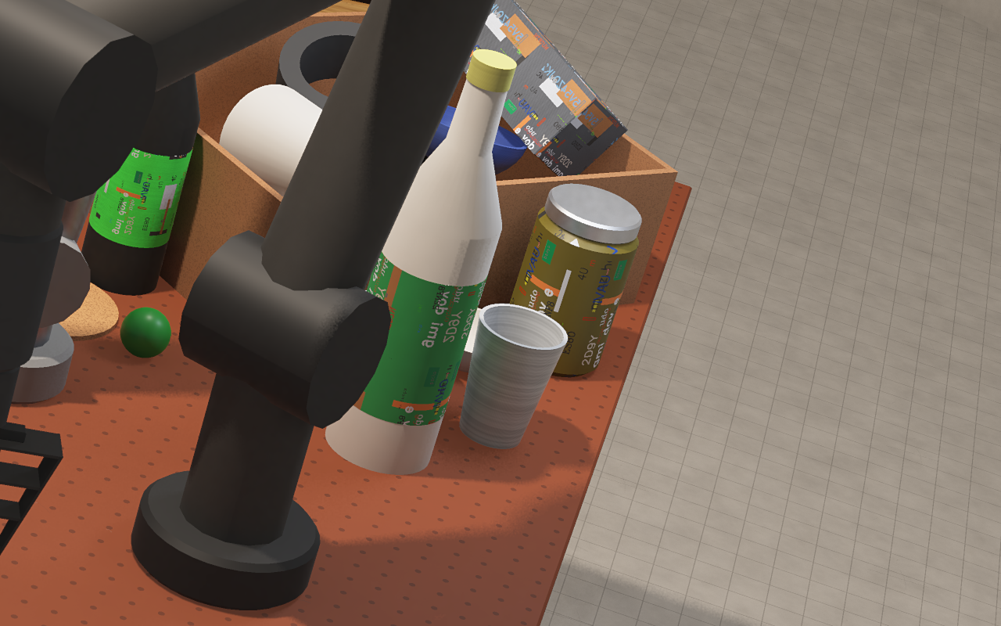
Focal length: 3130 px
[request] In this picture, how far from the camera is the bottle seen at 432,283, in m?
[reply] About 2.10 m
[request] How far does the bottle seen at 432,283 sit from the jar seen at 579,268, in m?
[reply] About 0.25 m
[request] Where along the depth axis is the jar seen at 579,268, counting from the camera, in m?
[reply] About 2.33 m
[request] how far away is the ball seen at 145,332 from the camera in this shot
(in m)
[reply] About 2.19 m
[request] For this image, determine the depth of the spot at pixel 393,423. (in m)
[reply] About 2.14 m
[request] From the camera's viewpoint, is the spot at pixel 182,360 closer in than the spot at pixel 594,29?
[reply] Yep
